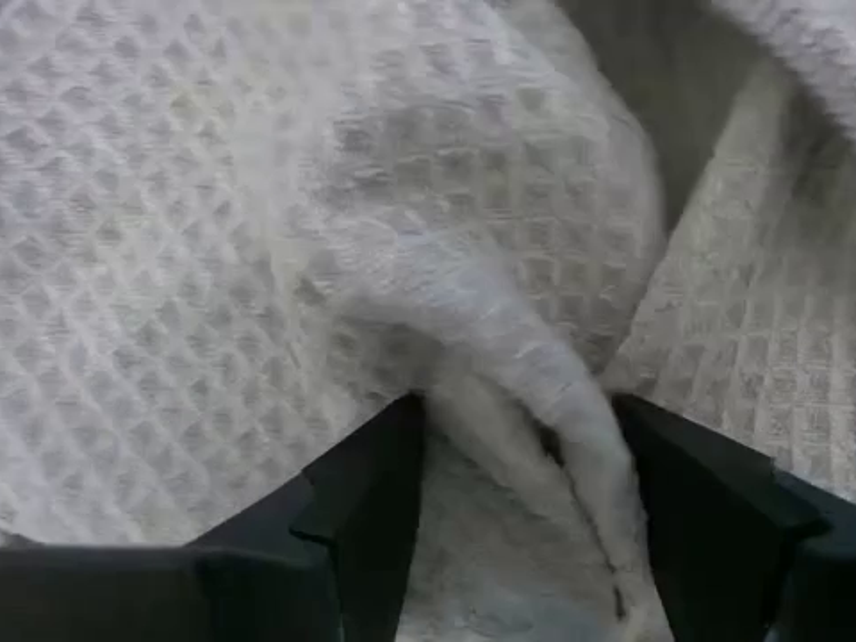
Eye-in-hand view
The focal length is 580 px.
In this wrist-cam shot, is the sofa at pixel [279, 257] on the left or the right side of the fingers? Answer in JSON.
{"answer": null}
Find a white waffle towel and give the pixel. Answer in JSON.
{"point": [205, 268]}
